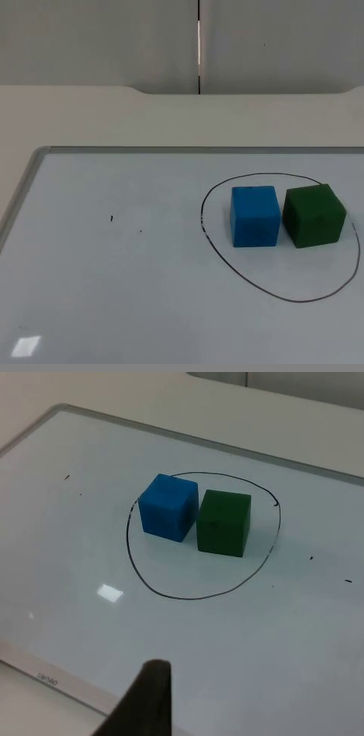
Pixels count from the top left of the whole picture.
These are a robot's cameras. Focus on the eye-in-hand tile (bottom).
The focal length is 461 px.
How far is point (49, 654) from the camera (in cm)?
43.6
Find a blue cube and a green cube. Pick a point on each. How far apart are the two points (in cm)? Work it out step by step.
Blue cube: pixel (168, 507), depth ~ 48.7 cm
Green cube: pixel (224, 522), depth ~ 46.8 cm
Offset across the image ~ 6.0 cm
Depth offset = 48.7 - 46.8 = 1.9 cm
Distance = sqrt(offset across the image**2 + depth offset**2) = sqrt(6.0**2 + 1.9**2) = 6.3 cm
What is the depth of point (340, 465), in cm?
60.7
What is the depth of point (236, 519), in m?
0.468
